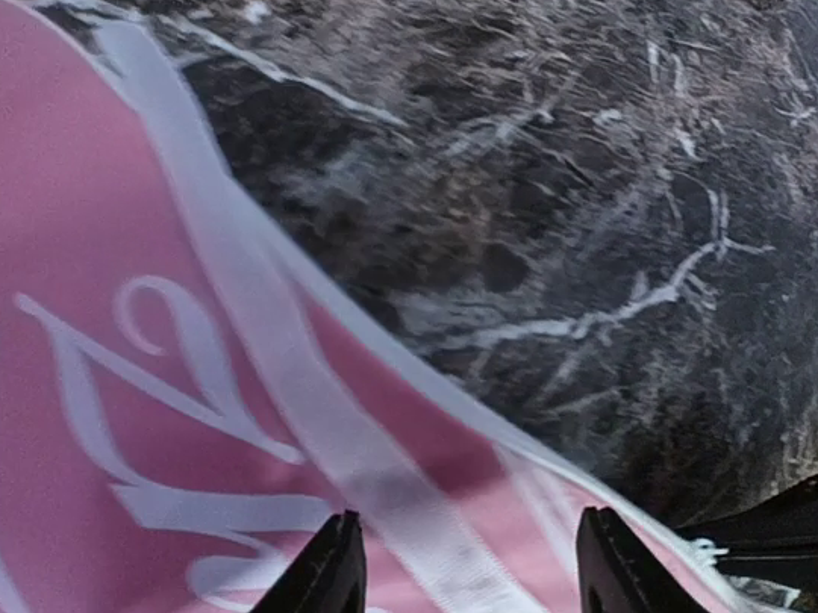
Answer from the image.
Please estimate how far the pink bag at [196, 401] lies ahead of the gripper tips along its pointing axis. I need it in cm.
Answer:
2.8 centimetres
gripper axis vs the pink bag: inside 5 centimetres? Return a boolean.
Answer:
false
